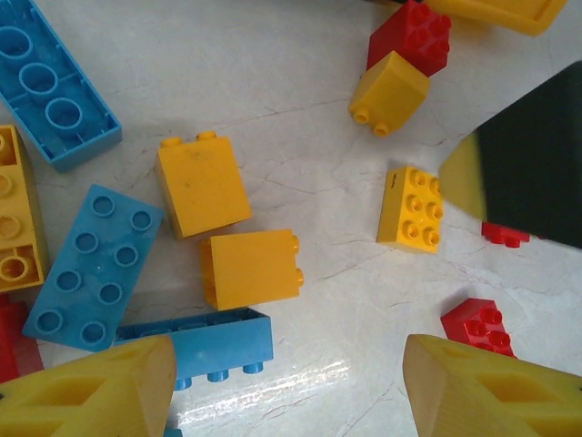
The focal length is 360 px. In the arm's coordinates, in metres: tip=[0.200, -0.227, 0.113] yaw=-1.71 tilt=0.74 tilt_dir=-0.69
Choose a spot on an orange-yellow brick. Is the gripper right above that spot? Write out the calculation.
Orange-yellow brick: pixel (23, 241)
Going straight down, the gripper lands at: (222, 325)
Gap right in the picture ≈ -0.075 m
Gap up in the picture ≈ 0.034 m
Picture right, in the arm's axes = (cos(yaw), sin(yaw)) = (cos(-1.71), sin(-1.71)) = (-0.139, -0.990)
Picture up, in the arm's axes = (-sin(yaw), cos(yaw)) = (0.990, -0.139)
Move = gap right × picture right + gap up × picture up = -0.075 × (-0.139, -0.990) + 0.034 × (0.990, -0.139) = (0.044, 0.070) m
Goal = tip + move = (0.200, -0.227) + (0.044, 0.070) = (0.244, -0.157) m
Distance to move = √(0.044² + 0.070²) = 0.083 m
Lined up (within 0.02 m)? 0.083 ≥ 0.02, so no
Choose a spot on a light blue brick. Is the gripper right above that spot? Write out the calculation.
Light blue brick: pixel (77, 309)
Going straight down, the gripper lands at: (222, 325)
Gap right in the picture ≈ -0.056 m
Gap up in the picture ≈ 0.008 m
Picture right, in the arm's axes = (cos(yaw), sin(yaw)) = (cos(-1.71), sin(-1.71)) = (-0.139, -0.990)
Picture up, in the arm's axes = (-sin(yaw), cos(yaw)) = (0.990, -0.139)
Move = gap right × picture right + gap up × picture up = -0.056 × (-0.139, -0.990) + 0.008 × (0.990, -0.139) = (0.016, 0.054) m
Goal = tip + move = (0.200, -0.227) + (0.016, 0.054) = (0.216, -0.173) m
Distance to move = √(0.016² + 0.054²) = 0.056 m
Lined up (within 0.02 m)? 0.056 ≥ 0.02, so no
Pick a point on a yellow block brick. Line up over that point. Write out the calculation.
Yellow block brick: pixel (411, 216)
Going straight down, the gripper lands at: (222, 325)
Gap right in the picture ≈ 0.114 m
Gap up in the picture ≈ 0.055 m
Picture right, in the arm's axes = (cos(yaw), sin(yaw)) = (cos(-1.71), sin(-1.71)) = (-0.139, -0.990)
Picture up, in the arm's axes = (-sin(yaw), cos(yaw)) = (0.990, -0.139)
Move = gap right × picture right + gap up × picture up = 0.114 × (-0.139, -0.990) + 0.055 × (0.990, -0.139) = (0.039, -0.121) m
Goal = tip + move = (0.200, -0.227) + (0.039, -0.121) = (0.239, -0.348) m
Distance to move = √(0.039² + (-0.121)²) = 0.127 m
Already lined up (within 0.02 m)? 0.127 ≥ 0.02, so no
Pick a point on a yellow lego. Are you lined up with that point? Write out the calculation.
Yellow lego: pixel (198, 177)
Going straight down, the gripper lands at: (222, 325)
Gap right in the picture ≈ -0.013 m
Gap up in the picture ≈ 0.063 m
Picture right, in the arm's axes = (cos(yaw), sin(yaw)) = (cos(-1.71), sin(-1.71)) = (-0.139, -0.990)
Picture up, in the arm's axes = (-sin(yaw), cos(yaw)) = (0.990, -0.139)
Move = gap right × picture right + gap up × picture up = -0.013 × (-0.139, -0.990) + 0.063 × (0.990, -0.139) = (0.064, 0.004) m
Goal = tip + move = (0.200, -0.227) + (0.064, 0.004) = (0.264, -0.223) m
Distance to move = √(0.064² + 0.004²) = 0.064 m
Lined up (within 0.02 m)? 0.064 ≥ 0.02, so no
